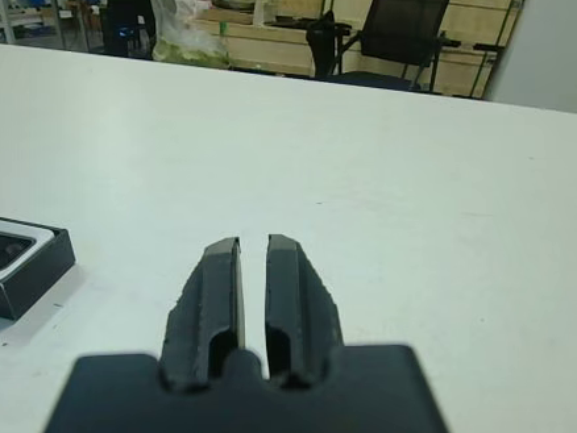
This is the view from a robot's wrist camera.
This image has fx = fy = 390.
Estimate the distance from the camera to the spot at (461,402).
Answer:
15.8cm.
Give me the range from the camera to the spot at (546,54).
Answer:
229.6cm.
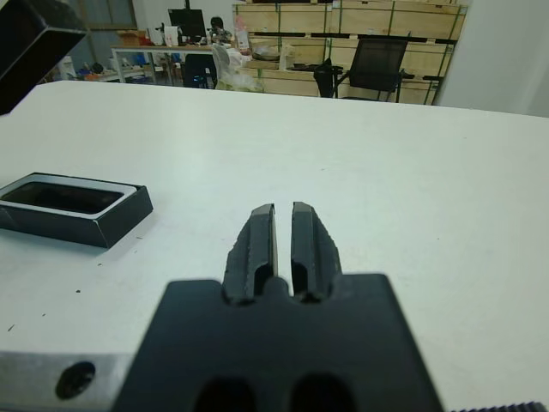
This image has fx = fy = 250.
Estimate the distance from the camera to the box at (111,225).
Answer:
16.5cm.
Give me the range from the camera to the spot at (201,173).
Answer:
26.2cm.
